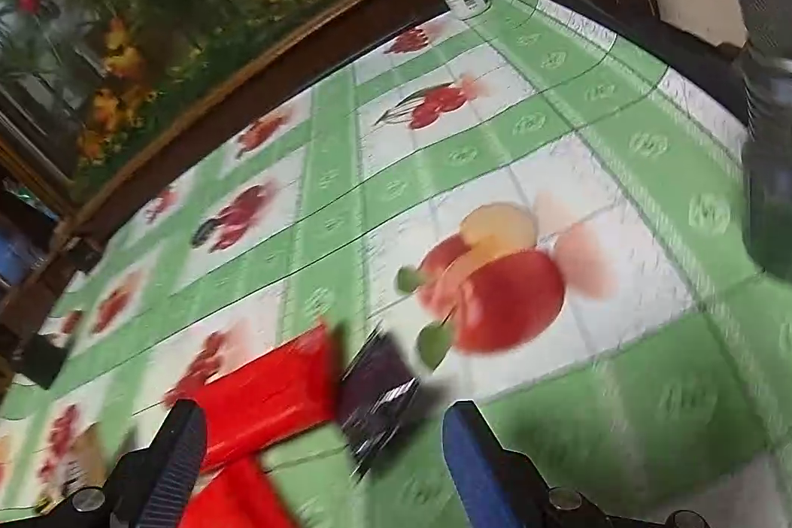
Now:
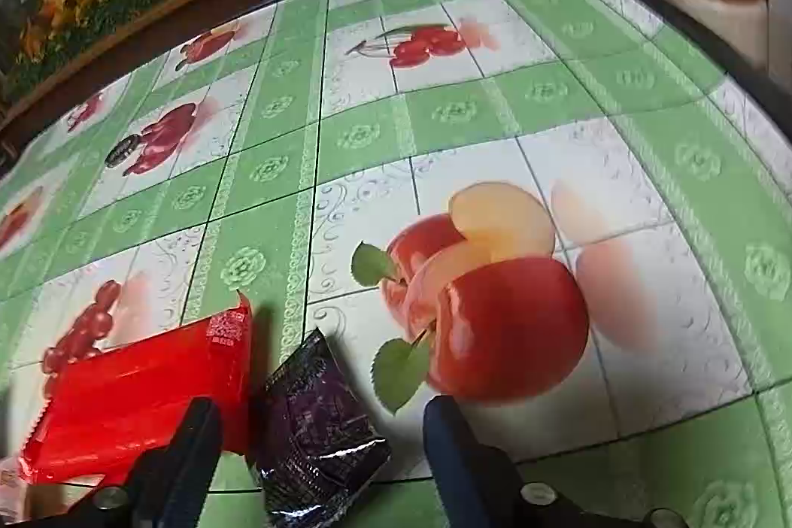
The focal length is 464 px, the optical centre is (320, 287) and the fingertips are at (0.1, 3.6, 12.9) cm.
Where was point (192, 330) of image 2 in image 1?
[282, 350]
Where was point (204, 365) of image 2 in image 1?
[294, 372]
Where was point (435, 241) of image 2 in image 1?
[452, 254]
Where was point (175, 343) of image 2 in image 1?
[269, 362]
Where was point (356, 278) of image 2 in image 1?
[400, 291]
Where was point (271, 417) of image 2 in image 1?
[345, 393]
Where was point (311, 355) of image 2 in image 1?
[373, 348]
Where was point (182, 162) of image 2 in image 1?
[259, 234]
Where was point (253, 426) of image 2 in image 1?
[337, 402]
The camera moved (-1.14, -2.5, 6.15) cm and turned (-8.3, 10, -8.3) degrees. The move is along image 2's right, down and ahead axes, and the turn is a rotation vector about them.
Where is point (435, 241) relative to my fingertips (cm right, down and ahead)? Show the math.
Same point in image 1: (452, 254)
Lens distortion: small
With the camera's turn undone = (452, 254) rotated by (8.3, -10, 8.3) degrees = (378, 201)
Shift in x = 378 - 435 = -57 px
Pixels from centre = 378 - 320 = 58 px
Depth = (focal length * move right - pixels from centre * move ahead) / shift = (464 * (-1.14) - 58 * 6.15) / (-57) = (-528.96 - 356.7) / (-57) = -885.66 / (-57) = 15.5 cm
Right of the camera = (x - centre x) * depth / focal length = (435 - 320) * 15.5 / 464 = 3.8 cm
Down from the camera = (y - centre y) * depth / focal length = (241 - 287) * 15.5 / 464 = -1.5 cm
Offset = (right, down, depth) - fingertips = (3.8, -1.5, 15.5) - (0.1, 3.6, 12.9) = (3.7, -5.1, 2.6) cm
Would closing now pinch that exact spot? no
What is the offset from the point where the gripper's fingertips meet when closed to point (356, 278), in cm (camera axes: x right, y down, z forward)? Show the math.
Same point in image 1: (400, 291)
Lens distortion: small
With the camera's turn undone = (400, 291) rotated by (8.3, -10, 8.3) degrees = (322, 230)
Shift in y = 230 - 278 = -48 px
Pixels from centre = 230 - 287 = -57 px
Depth = (focal length * move down - pixels from centre * move ahead) / shift = (464 * (-2.5) - (-57) * 6.15) / (-48) = (-1160 - (-350.55)) / (-48) = -809.45 / (-48) = 16.9 cm
Right of the camera = (x - centre x) * depth / focal length = (356 - 320) * 16.9 / 464 = 1.3 cm
Down from the camera = (y - centre y) * depth / focal length = (278 - 287) * 16.9 / 464 = -0.3 cm
Offset = (right, down, depth) - fingertips = (1.3, -0.3, 16.9) - (0.1, 3.6, 12.9) = (1.2, -3.9, 4.0) cm
Would closing now pinch that exact spot? no
